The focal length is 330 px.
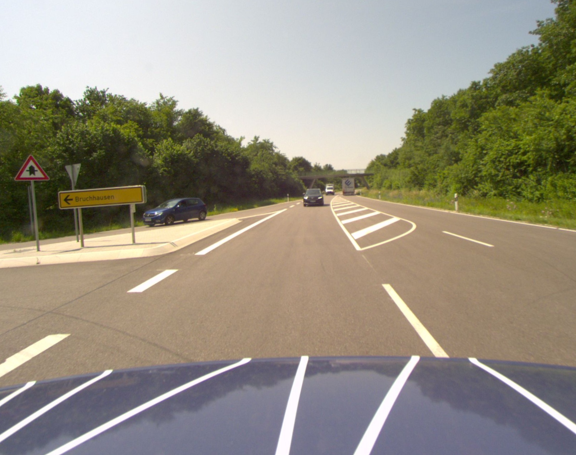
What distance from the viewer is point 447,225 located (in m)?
13.4

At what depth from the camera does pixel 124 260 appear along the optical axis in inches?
344

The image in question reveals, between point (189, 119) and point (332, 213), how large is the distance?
3043 centimetres

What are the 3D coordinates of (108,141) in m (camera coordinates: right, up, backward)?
(-12.37, 6.04, -22.84)

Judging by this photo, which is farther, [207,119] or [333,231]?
[207,119]

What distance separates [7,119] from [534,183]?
30.1 meters

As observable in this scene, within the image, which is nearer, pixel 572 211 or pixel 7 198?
pixel 572 211

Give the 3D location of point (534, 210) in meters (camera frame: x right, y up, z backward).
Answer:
(12.28, 0.88, -15.57)

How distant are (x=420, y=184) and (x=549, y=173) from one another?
25498mm

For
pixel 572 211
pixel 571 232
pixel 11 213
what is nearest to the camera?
pixel 571 232

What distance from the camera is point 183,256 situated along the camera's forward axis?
29.2 ft

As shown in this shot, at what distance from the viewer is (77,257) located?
9.21 meters

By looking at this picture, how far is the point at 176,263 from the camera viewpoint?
819 centimetres

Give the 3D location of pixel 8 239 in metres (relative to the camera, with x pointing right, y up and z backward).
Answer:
(-15.28, -0.55, -19.03)

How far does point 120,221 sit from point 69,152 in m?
5.51

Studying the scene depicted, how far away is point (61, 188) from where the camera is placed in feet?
67.3

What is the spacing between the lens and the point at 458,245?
29.4 feet

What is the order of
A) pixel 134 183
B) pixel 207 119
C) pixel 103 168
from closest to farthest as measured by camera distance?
1. pixel 103 168
2. pixel 134 183
3. pixel 207 119

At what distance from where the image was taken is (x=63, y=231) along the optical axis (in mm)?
20877

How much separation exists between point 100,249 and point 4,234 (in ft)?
41.8

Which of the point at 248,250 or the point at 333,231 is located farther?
the point at 333,231

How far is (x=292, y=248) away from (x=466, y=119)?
49.5m

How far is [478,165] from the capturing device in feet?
80.1
